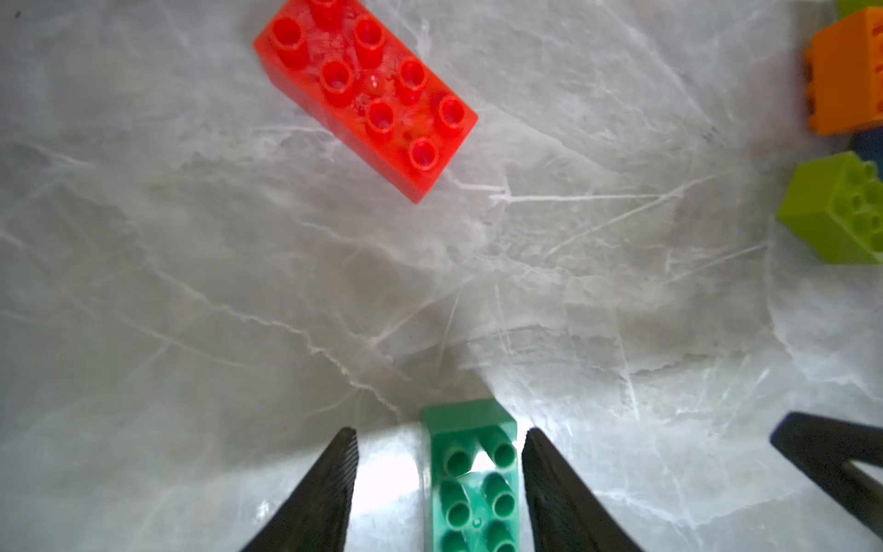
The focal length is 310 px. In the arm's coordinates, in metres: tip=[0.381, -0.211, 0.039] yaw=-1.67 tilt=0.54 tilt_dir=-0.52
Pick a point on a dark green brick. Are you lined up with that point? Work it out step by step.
Dark green brick: at (470, 470)
Where the gripper would land: (433, 434)
Error right in the picture ≈ 0.011 m
Error up in the picture ≈ -0.010 m
Picture right, in the arm's axes = (cos(yaw), sin(yaw)) = (cos(-1.67), sin(-1.67)) = (-0.099, -0.995)
Picture up, in the arm's axes = (-sin(yaw), cos(yaw)) = (0.995, -0.099)
Move = error right × picture right + error up × picture up = 0.011 × (-0.099, -0.995) + (-0.010) × (0.995, -0.099) = (-0.011, -0.010) m
Goal = tip + move = (0.381, -0.211) + (-0.011, -0.010) = (0.370, -0.221) m
Length of the move = √((-0.011)² + (-0.010)²) = 0.015 m
Lined up (within 0.02 m)? 0.015 < 0.02, so yes
